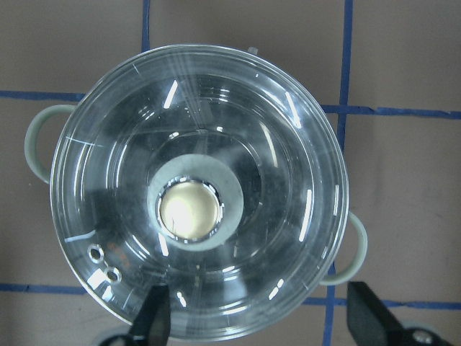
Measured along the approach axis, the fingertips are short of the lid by 2.5 inches.
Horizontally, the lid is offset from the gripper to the left.
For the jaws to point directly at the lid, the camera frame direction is up.
